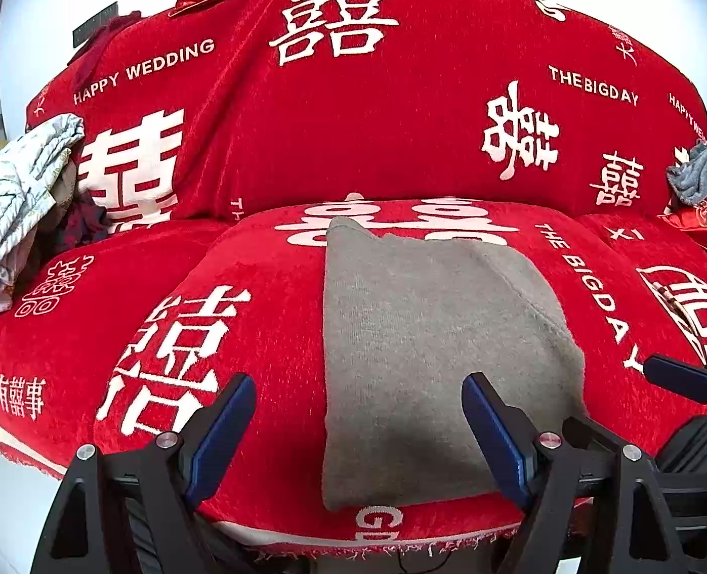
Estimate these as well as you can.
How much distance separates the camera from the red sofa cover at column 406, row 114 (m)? Approximately 0.494 meters.
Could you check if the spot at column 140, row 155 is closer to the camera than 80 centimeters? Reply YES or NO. YES.
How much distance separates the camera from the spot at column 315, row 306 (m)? Approximately 0.315 meters.
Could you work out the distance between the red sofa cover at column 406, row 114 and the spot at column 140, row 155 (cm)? Approximately 56.2 centimeters.
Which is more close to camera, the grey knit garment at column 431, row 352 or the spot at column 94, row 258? The grey knit garment at column 431, row 352.
